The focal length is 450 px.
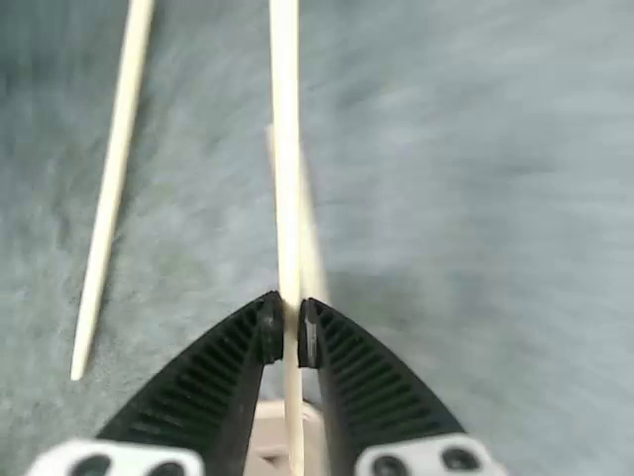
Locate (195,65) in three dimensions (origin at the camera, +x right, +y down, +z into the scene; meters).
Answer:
(-0.042, -0.061, 0.162)

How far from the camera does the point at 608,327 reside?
0.240 meters

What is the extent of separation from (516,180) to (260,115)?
116 millimetres

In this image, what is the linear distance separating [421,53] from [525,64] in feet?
0.146

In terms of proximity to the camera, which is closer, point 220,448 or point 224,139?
point 220,448

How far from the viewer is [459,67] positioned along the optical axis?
0.585 feet

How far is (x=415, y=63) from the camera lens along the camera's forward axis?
17.4 centimetres

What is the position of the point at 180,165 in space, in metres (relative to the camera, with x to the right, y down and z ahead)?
(-0.051, -0.027, 0.174)

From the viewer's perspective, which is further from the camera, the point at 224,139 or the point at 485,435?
the point at 485,435

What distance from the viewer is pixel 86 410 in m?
0.206

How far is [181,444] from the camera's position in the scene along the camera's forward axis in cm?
7.9

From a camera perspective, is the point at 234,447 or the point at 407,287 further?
the point at 407,287

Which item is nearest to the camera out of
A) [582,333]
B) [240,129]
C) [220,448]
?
[220,448]

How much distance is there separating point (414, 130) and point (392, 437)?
0.435 feet

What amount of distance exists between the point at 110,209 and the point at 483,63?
0.516 ft

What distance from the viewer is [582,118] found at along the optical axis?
19.4 cm

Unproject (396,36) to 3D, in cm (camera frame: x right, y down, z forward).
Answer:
(3.1, -7.5, 16.9)

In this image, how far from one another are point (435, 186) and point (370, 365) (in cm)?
11.3

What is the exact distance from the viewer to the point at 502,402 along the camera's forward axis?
0.810 feet

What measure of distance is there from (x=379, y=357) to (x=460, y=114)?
0.397 feet

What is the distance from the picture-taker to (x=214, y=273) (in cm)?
19.3

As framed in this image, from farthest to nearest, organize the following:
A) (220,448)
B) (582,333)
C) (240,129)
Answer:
(582,333), (240,129), (220,448)

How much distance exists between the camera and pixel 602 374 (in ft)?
0.828
